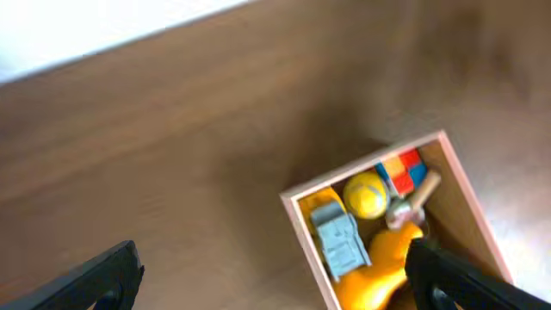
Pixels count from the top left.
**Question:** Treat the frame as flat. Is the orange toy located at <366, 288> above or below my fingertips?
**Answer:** Below.

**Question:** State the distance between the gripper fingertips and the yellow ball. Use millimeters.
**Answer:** 269mm.

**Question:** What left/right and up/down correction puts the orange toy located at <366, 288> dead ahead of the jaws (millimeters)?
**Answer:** Right 105mm and down 209mm.

